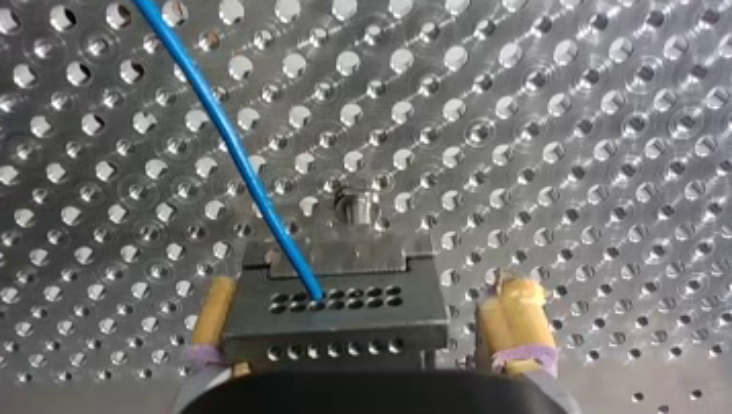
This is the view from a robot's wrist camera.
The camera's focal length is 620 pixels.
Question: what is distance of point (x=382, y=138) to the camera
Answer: Approx. 10.0in.

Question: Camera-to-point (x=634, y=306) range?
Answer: Approx. 11.6in.

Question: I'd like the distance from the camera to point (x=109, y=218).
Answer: Approx. 10.7in.

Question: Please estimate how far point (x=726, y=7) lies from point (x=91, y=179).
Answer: Approx. 10.2in.

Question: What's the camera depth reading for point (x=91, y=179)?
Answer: Approx. 10.4in.

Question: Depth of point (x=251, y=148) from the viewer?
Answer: Approx. 10.1in.

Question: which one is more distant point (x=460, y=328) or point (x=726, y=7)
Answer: Point (x=460, y=328).

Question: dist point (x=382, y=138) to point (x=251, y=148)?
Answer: Approx. 2.1in.

